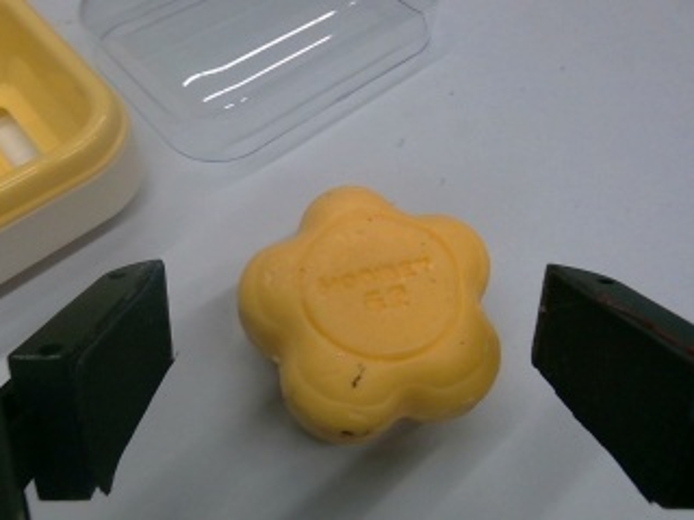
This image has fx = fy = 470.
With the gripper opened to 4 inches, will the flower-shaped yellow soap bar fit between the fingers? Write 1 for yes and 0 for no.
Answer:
1
